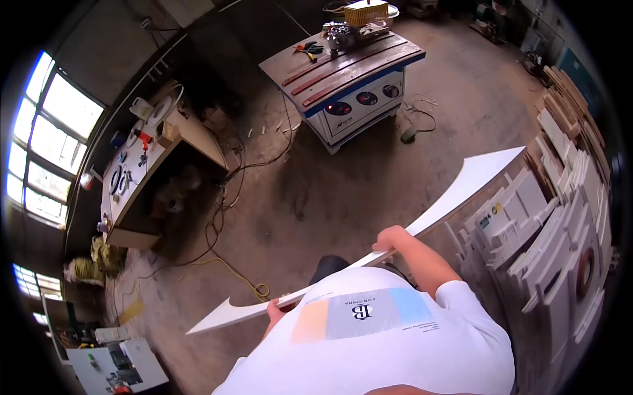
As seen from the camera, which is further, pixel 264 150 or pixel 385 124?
pixel 264 150

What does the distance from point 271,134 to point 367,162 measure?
1.004 m

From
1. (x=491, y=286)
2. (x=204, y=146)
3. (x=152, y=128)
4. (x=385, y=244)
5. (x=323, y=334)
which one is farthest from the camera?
(x=204, y=146)

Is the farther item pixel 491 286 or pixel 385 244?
pixel 491 286

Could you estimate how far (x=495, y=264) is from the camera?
29.28 inches

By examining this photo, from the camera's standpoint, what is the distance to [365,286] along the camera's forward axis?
336mm

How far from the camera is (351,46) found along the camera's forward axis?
3.493 ft

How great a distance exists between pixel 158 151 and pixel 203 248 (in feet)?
3.396

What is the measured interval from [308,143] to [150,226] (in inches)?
84.09

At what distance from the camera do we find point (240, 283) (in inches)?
62.63

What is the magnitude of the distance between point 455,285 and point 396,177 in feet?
4.476

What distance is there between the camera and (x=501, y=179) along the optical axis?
3.873ft

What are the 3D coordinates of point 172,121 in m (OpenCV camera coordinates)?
(-1.205, -0.656, 1.286)

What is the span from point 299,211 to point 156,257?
6.366 ft

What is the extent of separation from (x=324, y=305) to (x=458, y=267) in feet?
4.270

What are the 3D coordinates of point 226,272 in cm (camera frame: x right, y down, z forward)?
(-82.6, 66.0, 164.7)

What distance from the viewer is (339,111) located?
119.0 centimetres

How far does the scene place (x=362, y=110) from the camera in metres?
1.315

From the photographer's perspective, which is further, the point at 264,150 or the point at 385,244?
the point at 264,150

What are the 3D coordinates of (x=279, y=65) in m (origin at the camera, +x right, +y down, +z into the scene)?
(-0.251, -0.913, 1.136)

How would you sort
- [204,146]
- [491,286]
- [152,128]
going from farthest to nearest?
[204,146] → [152,128] → [491,286]

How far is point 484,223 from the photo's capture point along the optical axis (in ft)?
2.889

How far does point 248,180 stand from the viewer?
1.852m
